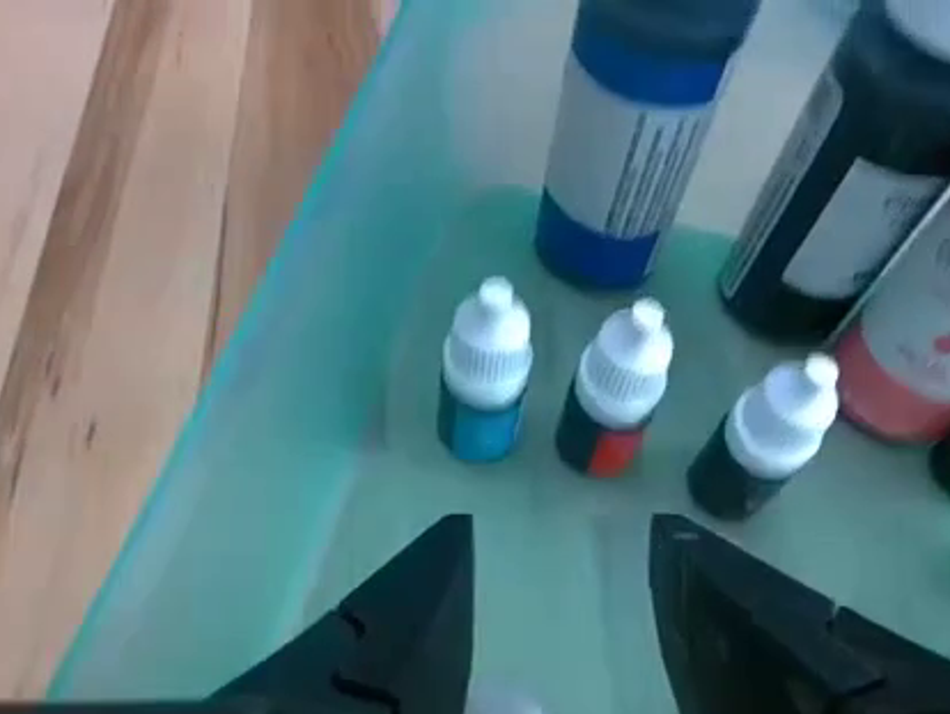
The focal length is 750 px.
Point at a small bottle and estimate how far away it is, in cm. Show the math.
Location: (765, 444)
Endpoints: (734, 401), (800, 468)
Size in the image = √((800 - 734)² + (468 - 401)²) = 94 px
Physical size ≈ 1.8 cm
Distance = focal length × physical size / size in the image = 750 × 1.8 / 94 = 14.4 cm
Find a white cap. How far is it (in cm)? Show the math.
Location: (489, 340)
Endpoints: (487, 278), (487, 407)
Size in the image = 407 - 278 = 129 px
Physical size ≈ 2.6 cm
Distance = focal length × physical size / size in the image = 750 × 2.6 / 129 = 15.1 cm
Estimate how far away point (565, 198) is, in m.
0.180
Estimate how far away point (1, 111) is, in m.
0.217
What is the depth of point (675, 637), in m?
0.093
